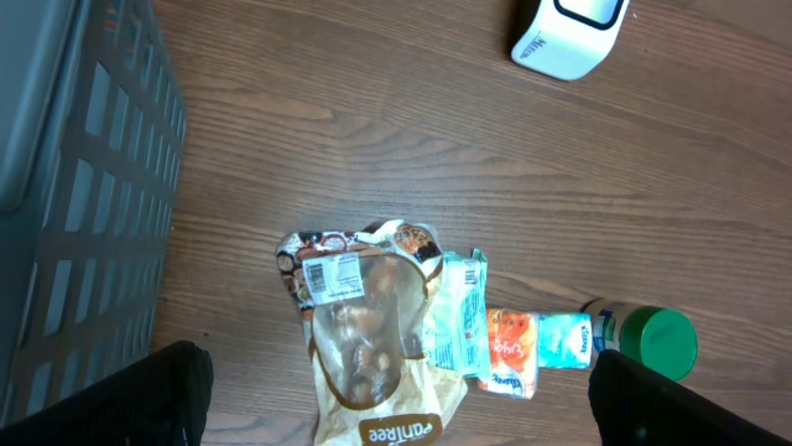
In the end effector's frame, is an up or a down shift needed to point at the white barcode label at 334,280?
down

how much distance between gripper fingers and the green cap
around 0.360 metres

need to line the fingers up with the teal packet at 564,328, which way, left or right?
right

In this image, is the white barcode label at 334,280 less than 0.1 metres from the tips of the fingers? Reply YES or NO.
NO

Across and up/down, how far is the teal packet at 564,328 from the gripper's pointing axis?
0.168 metres right, 0.198 metres down

